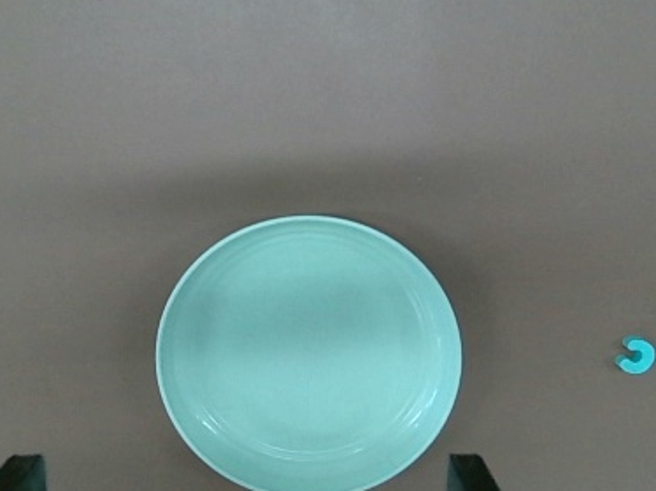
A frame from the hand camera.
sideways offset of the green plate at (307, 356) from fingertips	right by 2 cm
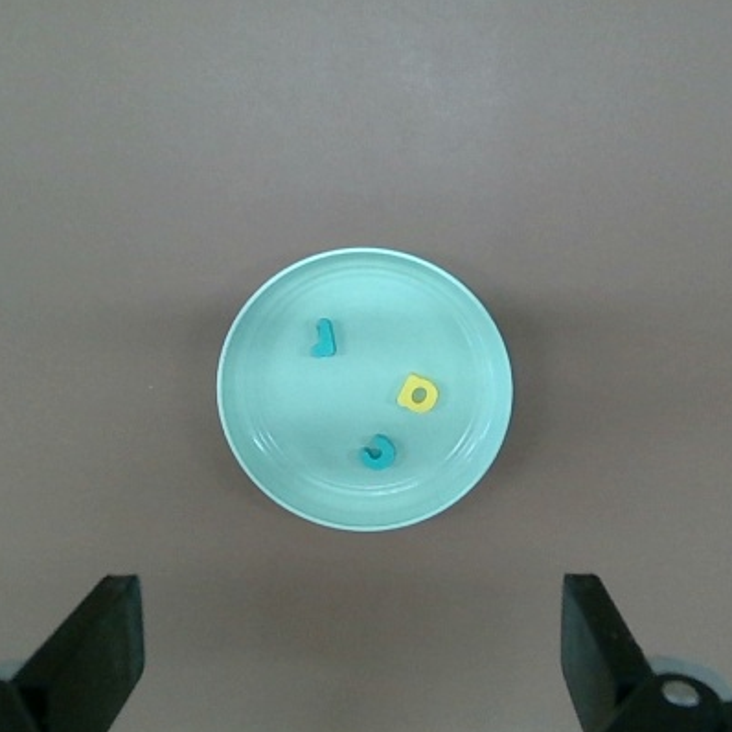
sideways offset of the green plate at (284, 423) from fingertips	left by 7 cm
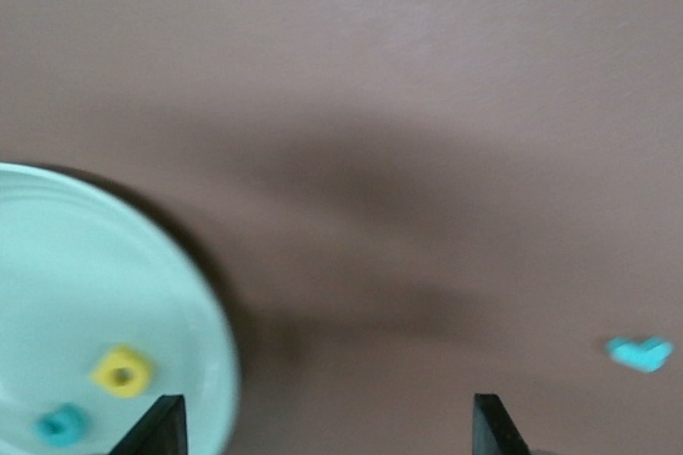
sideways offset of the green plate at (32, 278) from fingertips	left by 15 cm
